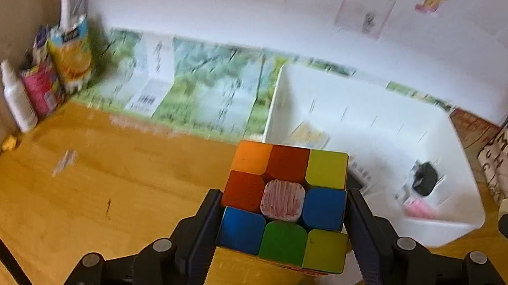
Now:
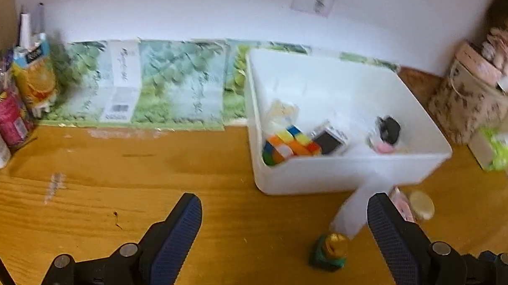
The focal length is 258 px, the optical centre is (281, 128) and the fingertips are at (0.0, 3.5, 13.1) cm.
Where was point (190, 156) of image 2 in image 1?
[195, 164]
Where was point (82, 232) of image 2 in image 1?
[76, 210]
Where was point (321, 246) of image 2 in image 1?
out of view
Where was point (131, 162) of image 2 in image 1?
[139, 156]
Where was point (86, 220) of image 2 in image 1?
[82, 200]
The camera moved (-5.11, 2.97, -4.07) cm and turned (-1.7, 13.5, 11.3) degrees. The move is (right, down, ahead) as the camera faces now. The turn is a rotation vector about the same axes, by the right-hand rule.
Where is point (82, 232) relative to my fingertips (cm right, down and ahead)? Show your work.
In image 1: (76, 210)
Lens distortion: too large to triangulate
Depth ≈ 21.3 cm
Right of the camera ≈ -23.0 cm
Down from the camera ≈ 12.1 cm
From the fingertips = (right, down, depth) − fingertips = (-23.0, 12.1, 21.3) − (0.0, 3.5, 13.1) = (-23.0, 8.6, 8.2) cm
Between the fingers? no
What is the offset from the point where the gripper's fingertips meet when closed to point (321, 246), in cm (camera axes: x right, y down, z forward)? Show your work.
In image 1: out of view, so can't triangulate
Depth ≈ 25.4 cm
Right of the camera ≈ 4.3 cm
Down from the camera ≈ 12.7 cm
From the fingertips = (right, down, depth) − fingertips = (4.3, 12.7, 25.4) − (0.0, 3.5, 13.1) = (4.3, 9.2, 12.3) cm
Between the fingers? no
